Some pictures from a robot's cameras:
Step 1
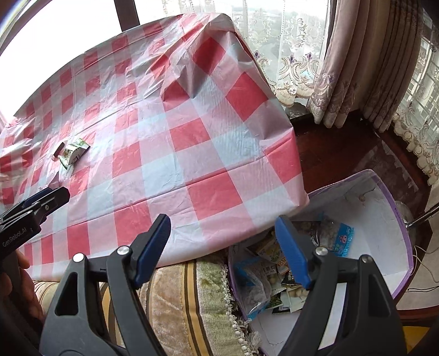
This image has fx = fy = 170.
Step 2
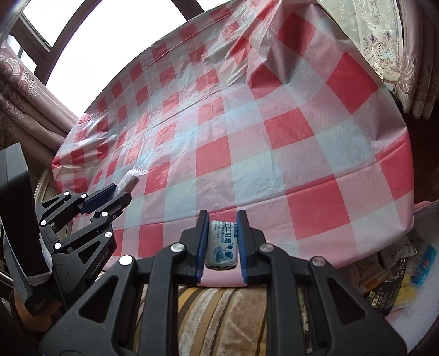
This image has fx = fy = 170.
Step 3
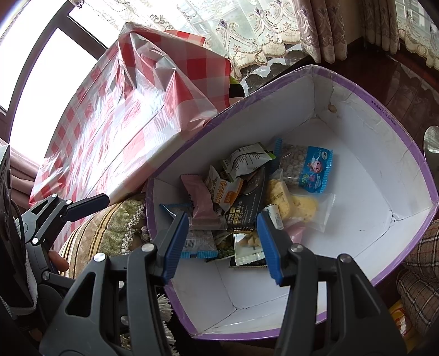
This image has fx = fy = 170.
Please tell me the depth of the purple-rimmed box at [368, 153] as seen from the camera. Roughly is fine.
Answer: 17 centimeters
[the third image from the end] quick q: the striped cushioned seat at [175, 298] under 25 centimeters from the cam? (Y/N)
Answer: Y
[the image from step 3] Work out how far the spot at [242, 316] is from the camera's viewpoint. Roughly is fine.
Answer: 20 centimeters
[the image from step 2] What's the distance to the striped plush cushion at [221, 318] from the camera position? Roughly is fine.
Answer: 11 centimeters
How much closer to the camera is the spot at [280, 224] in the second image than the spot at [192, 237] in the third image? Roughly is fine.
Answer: 6 centimeters
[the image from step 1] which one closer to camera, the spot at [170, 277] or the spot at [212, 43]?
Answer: The spot at [170, 277]
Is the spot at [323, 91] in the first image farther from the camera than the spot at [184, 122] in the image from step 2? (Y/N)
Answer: Y
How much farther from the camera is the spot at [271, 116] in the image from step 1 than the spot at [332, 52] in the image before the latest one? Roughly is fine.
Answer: 9 centimeters
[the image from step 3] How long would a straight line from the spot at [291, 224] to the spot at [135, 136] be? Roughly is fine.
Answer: 28 centimeters
